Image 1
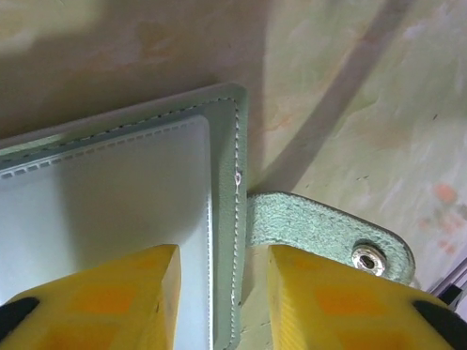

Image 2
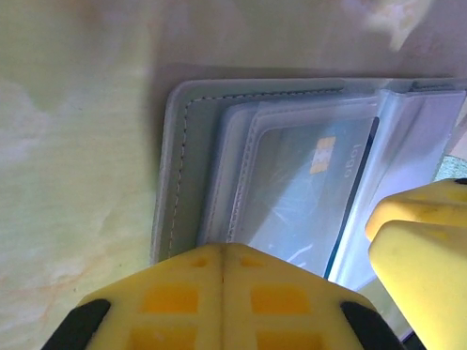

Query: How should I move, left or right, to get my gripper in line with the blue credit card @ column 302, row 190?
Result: right
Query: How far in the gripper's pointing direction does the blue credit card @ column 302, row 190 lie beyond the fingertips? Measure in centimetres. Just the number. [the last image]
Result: 1.5
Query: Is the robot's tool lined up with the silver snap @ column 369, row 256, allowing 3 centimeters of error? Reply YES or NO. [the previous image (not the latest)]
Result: NO
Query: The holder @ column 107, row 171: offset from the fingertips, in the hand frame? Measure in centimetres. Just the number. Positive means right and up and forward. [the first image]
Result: [-2.4, +2.6, -0.6]
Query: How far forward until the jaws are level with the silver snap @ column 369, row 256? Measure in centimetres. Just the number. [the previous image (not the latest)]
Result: 0.9
